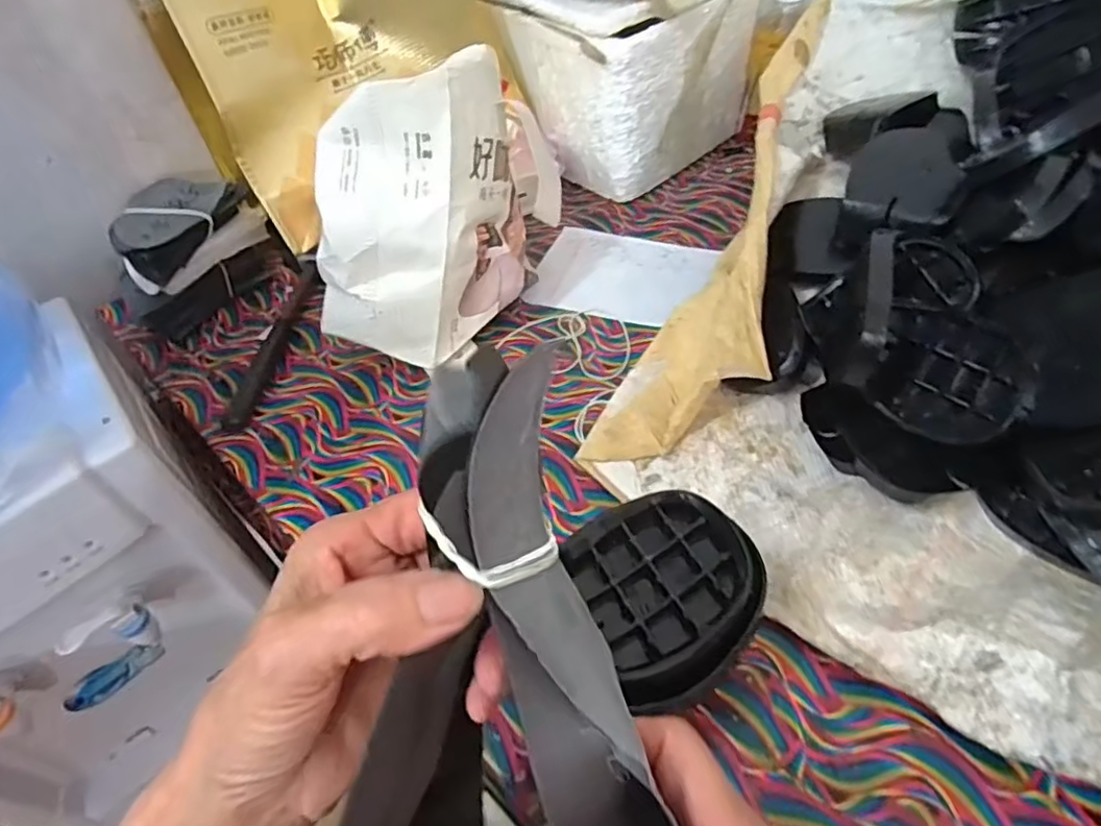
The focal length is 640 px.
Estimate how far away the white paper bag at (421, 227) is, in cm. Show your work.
Edges: (396, 79), (431, 368)
Physical span ≈ 25.0 cm
Span in pixels = √((431 - 396)² + (368 - 79)²) = 291 px
Distance from the camera = focal length × physical span / span in pixels = 640 × 25.0 / 291 = 55.0 cm
